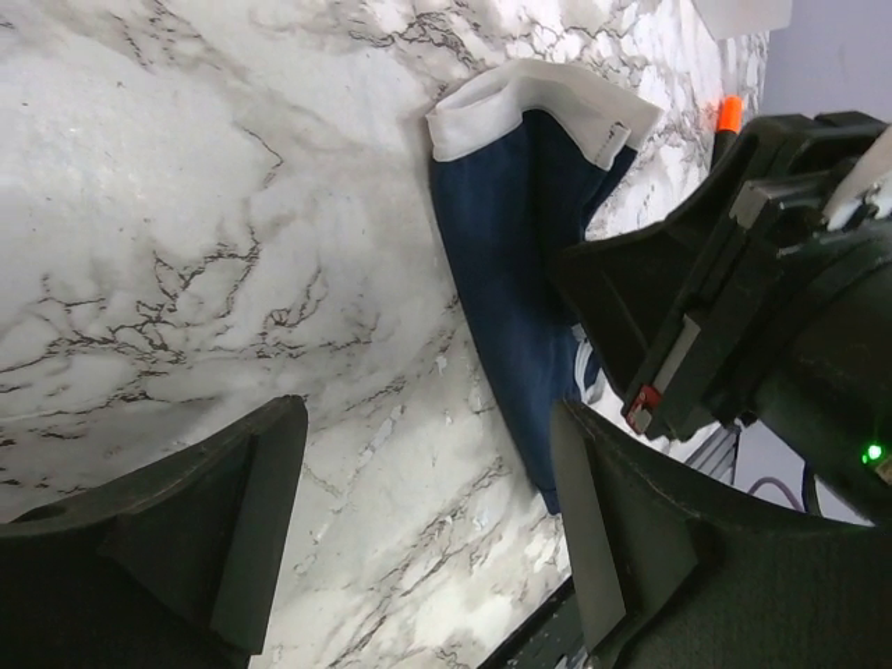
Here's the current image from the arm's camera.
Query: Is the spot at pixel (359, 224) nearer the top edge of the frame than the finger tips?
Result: Yes
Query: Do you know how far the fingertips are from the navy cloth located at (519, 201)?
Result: Approx. 0.13 m
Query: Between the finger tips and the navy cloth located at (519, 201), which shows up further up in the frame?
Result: The navy cloth located at (519, 201)
